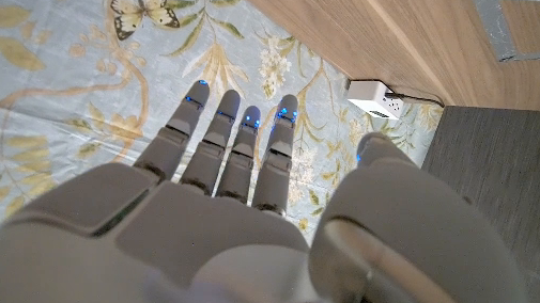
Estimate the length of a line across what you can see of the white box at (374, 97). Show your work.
Actual size ≈ 15.1 cm
Edges: (350, 83), (401, 112)
Apparent size = sqrt((401 - 350)^2 + (112 - 83)^2) = 59 px
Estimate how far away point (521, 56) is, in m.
0.312
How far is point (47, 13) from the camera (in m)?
0.261
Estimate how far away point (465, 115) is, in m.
1.411
